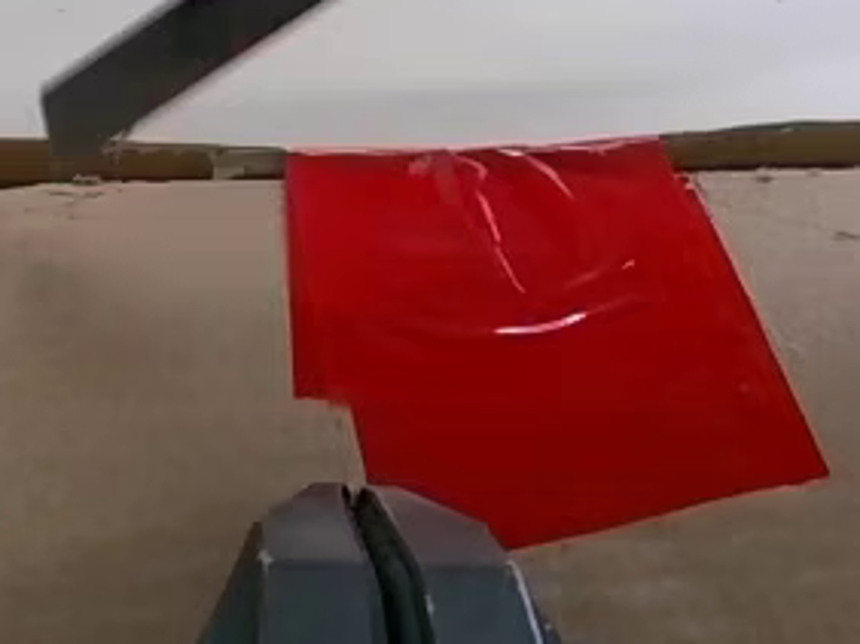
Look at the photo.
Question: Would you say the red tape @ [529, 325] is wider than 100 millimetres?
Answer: no

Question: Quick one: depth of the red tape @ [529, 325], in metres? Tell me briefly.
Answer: The red tape @ [529, 325] lies at roughly 0.128 metres from the camera.

